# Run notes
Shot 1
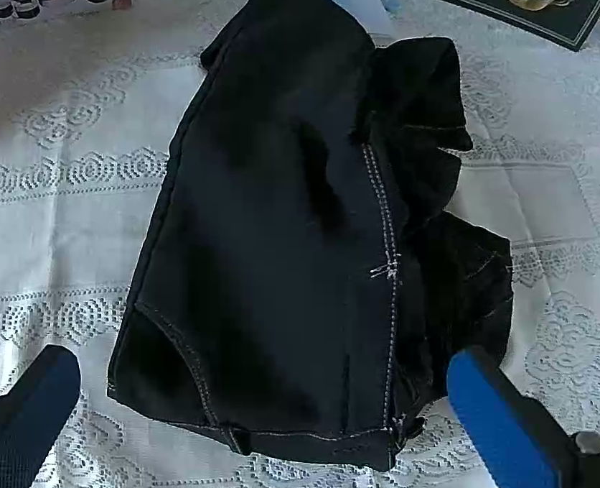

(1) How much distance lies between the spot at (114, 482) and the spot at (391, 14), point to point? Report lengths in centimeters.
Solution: Estimated: 59.3 centimeters.
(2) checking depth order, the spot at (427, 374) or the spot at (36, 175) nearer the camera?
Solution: The spot at (427, 374) is nearer the lens.
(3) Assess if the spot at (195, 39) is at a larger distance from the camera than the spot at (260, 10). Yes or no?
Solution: Yes.
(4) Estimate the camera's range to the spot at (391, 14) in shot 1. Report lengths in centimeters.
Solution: That's 52.2 centimeters.
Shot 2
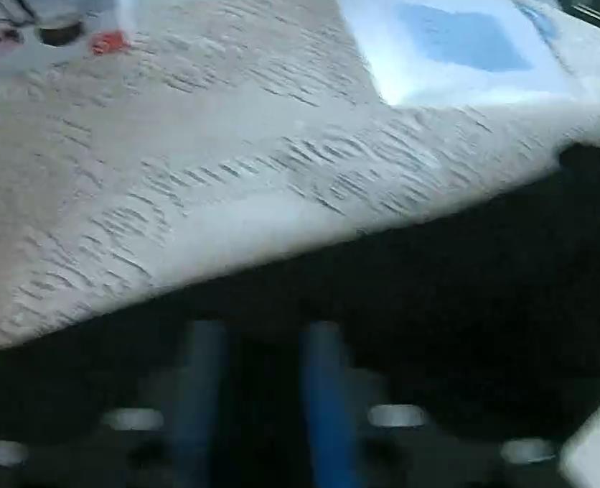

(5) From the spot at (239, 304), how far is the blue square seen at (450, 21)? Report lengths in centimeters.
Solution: It's about 25.8 centimeters.
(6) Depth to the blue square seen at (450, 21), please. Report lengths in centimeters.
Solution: Roughly 29.0 centimeters.
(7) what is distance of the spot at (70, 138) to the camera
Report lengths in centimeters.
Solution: About 21.9 centimeters from the camera.
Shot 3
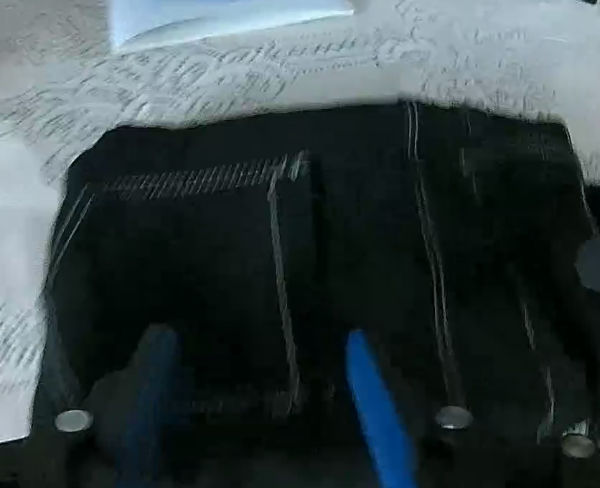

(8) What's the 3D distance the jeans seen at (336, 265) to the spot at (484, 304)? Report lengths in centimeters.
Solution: Close to 6.5 centimeters.
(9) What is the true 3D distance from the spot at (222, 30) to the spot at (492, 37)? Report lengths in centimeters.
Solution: They're about 20.8 centimeters apart.
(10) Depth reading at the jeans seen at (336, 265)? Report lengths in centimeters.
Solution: The jeans seen at (336, 265) sit about 17.4 centimeters away.
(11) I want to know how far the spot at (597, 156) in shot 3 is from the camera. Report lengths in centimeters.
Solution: Approximately 26.1 centimeters.
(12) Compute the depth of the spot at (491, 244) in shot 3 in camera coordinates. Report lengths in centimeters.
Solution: 18.6 centimeters.
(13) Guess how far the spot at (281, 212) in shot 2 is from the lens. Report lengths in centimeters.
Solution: The camera is 21.5 centimeters from the spot at (281, 212) in shot 2.
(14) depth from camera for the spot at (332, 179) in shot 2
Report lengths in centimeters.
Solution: 22.6 centimeters from the camera.
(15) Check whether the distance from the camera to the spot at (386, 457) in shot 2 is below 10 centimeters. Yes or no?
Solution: Yes.
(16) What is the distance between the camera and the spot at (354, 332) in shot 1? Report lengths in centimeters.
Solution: 24.6 centimeters or so.
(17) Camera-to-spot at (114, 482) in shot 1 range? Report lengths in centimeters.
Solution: Depth: 25.5 centimeters.
